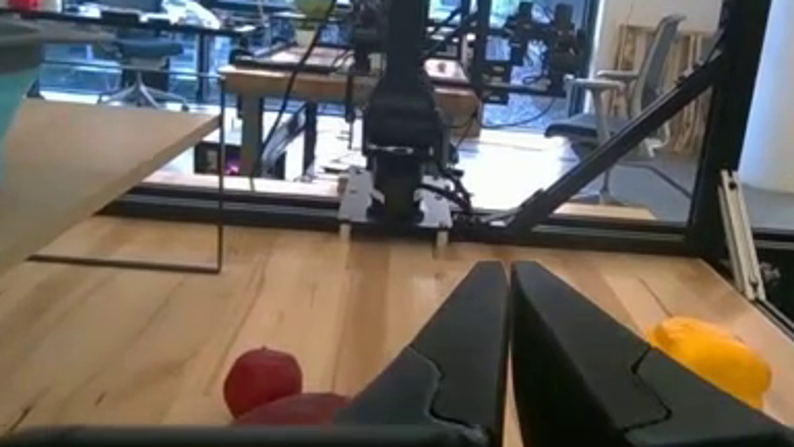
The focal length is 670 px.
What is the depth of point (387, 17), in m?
0.684
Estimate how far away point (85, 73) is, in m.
3.842
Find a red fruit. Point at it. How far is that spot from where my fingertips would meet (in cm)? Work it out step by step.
Where the fingertips would meet: at (517, 291), depth ≈ 11.0 cm
Red fruit: at (265, 377), depth ≈ 39.5 cm
Forward = object depth - fingertip depth = 39.5 - 11.0 = 28.5 cm
Right of the fingertips ≈ -12.2 cm
Down from the fingertips ≈ 10.1 cm
Total distance = sqrt(forward^2 + right^2 + down^2) = sqrt(28.5^2 + (-12.2)^2 + 10.1^2) = 32.6 cm
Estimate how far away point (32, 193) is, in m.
0.339
